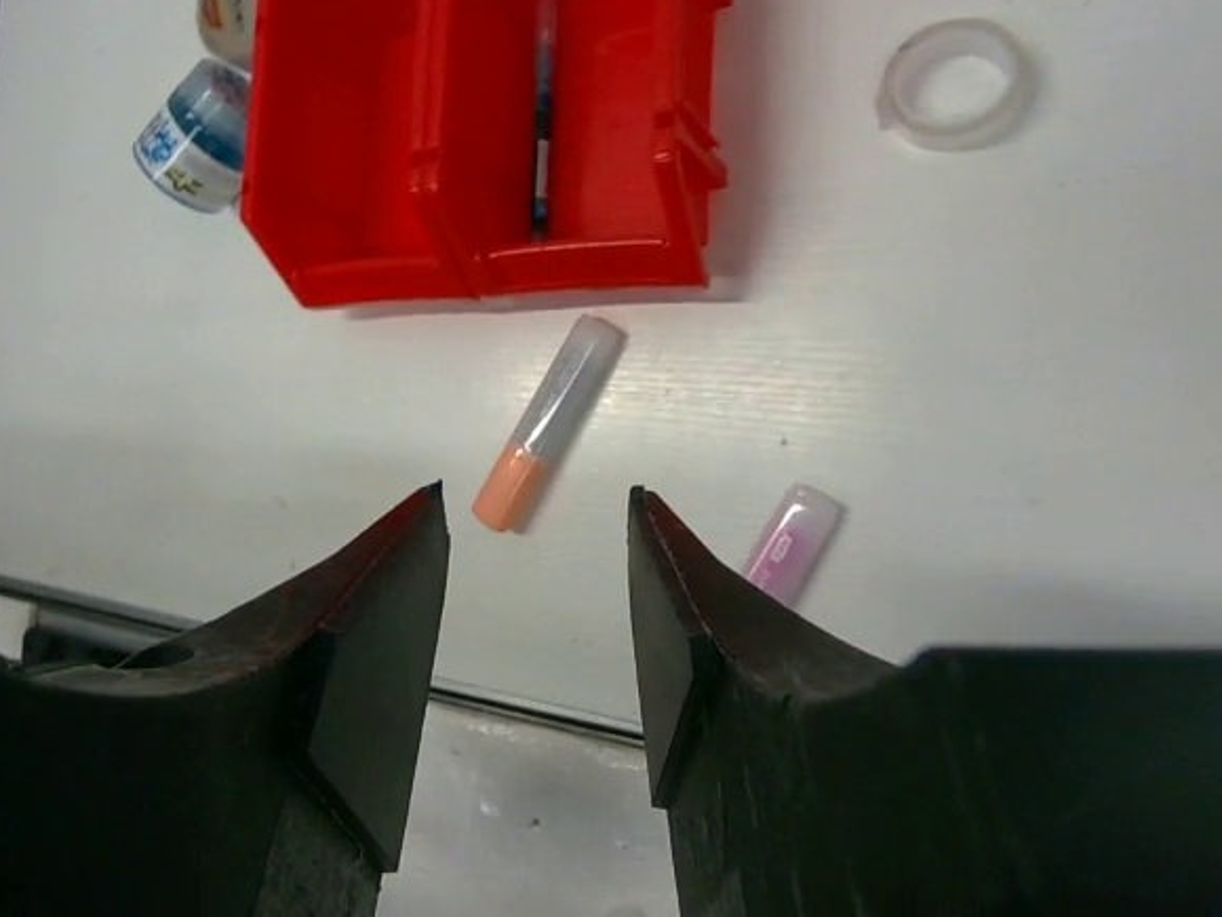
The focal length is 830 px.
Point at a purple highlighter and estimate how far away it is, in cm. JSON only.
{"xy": [784, 559], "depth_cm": 35.3}
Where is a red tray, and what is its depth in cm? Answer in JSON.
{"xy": [390, 127], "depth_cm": 48.6}
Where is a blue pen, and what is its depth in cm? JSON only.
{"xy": [544, 68], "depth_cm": 42.9}
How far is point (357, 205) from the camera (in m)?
0.49
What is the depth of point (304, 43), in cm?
45.2
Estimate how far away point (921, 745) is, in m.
0.03
